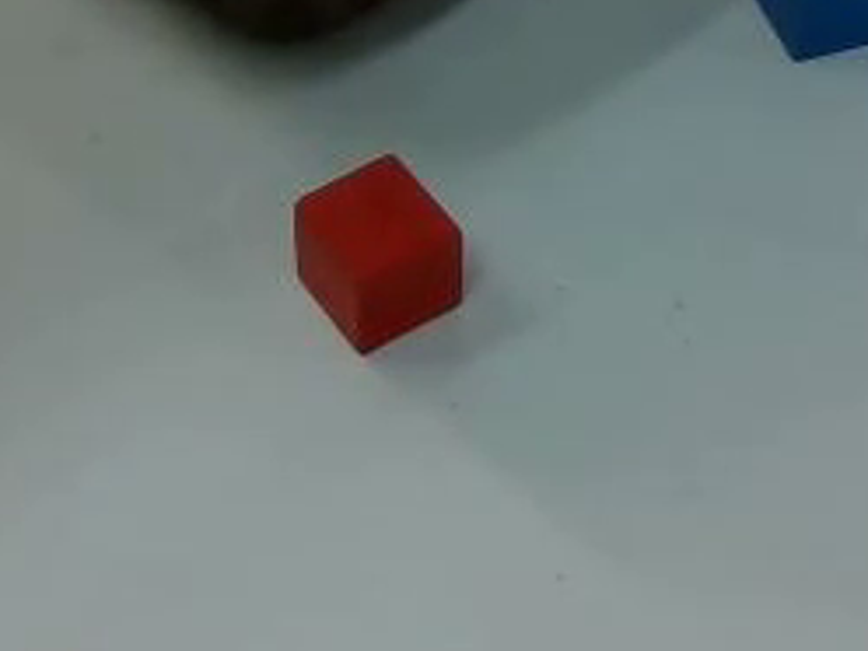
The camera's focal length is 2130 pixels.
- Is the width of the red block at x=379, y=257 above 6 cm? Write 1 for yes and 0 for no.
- 0
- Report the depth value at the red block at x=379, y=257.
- Around 48.3 cm
